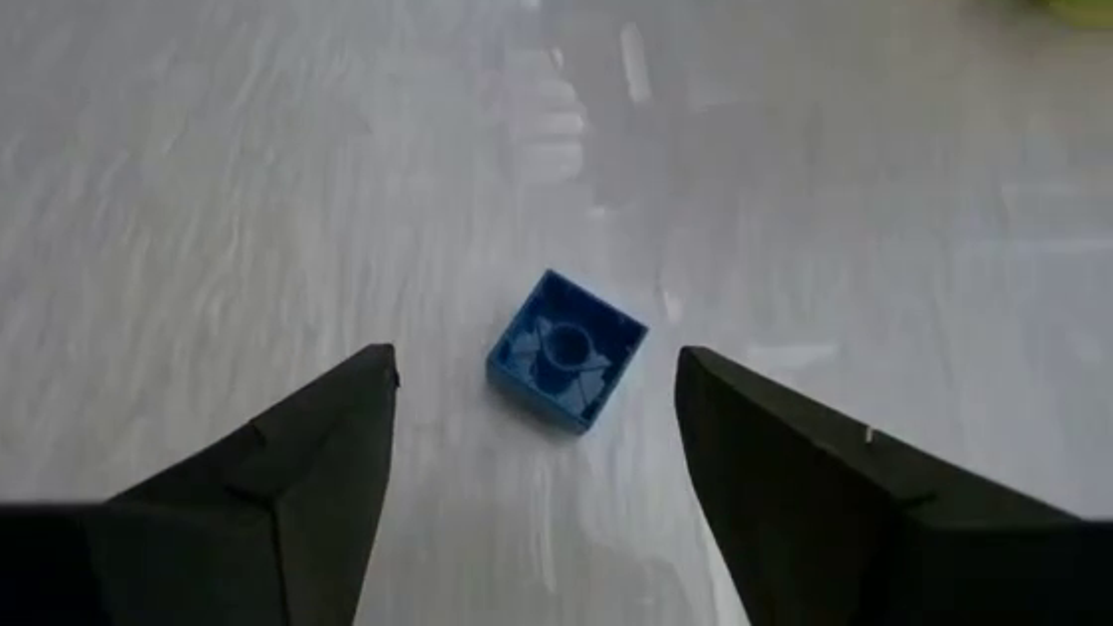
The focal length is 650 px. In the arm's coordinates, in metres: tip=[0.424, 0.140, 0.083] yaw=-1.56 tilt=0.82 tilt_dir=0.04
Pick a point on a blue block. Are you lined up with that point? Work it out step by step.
Blue block: at (563, 350)
Spot straight below the gripper: (522, 467)
Gap right in the image ≈ 0.012 m
Gap up in the image ≈ 0.027 m
Image right, in the arm's axes = (cos(yaw), sin(yaw)) = (cos(-1.56), sin(-1.56)) = (0.011, -1.000)
Image up, in the arm's axes = (-sin(yaw), cos(yaw)) = (1.000, 0.011)
Move = gap right × image right + gap up × image up = 0.012 × (0.011, -1.000) + 0.027 × (1.000, 0.011) = (0.027, -0.012) m
New position = tip + move = (0.424, 0.140) + (0.027, -0.012) = (0.451, 0.128) m
Length of the move = √(0.027² + (-0.012)²) = 0.030 m
Lined up (within 0.02 m)? 0.030 ≥ 0.02, so no
